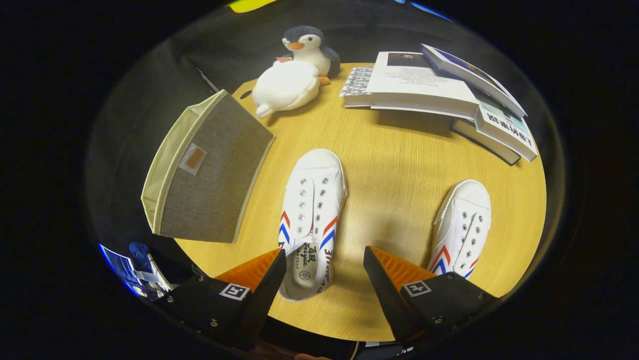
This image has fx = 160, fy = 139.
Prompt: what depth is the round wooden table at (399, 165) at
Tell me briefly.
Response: Estimated at 9.1 inches.

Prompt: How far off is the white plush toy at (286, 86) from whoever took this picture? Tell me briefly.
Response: Its depth is about 10.4 inches.

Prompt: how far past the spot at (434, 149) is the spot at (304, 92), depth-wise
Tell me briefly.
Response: The spot at (304, 92) is 2.2 inches farther back.

